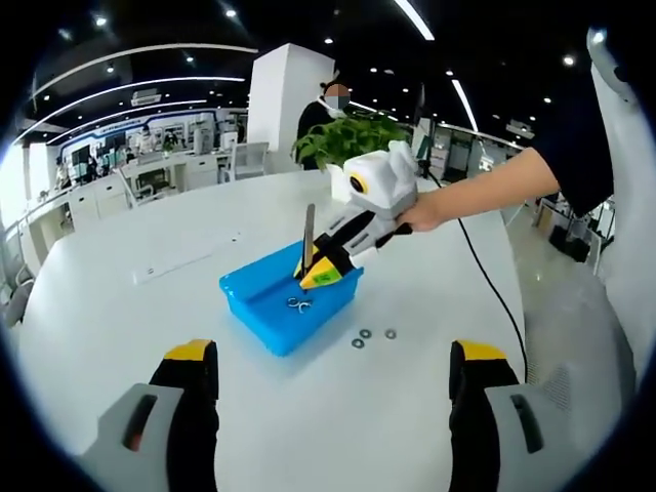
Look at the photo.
- Find out if the spot at pixel <243, 327> is farther than 110 mm from the camera
- yes
- If you stretched a string from the container at <269, 303> straight to the standing person at <319, 115>, how long would it be? Measure in mm.
- ~1591 mm
- From this vantage point, how far off is the spot at pixel <367, 396>? Measure in mm.
- ~184 mm
- How much distance separates the camera from the container at <269, 303>? Measure in mm.
- ~292 mm
- If I'm looking through this camera, how far away is the spot at pixel <403, 263>? Measure in mm.
- ~425 mm
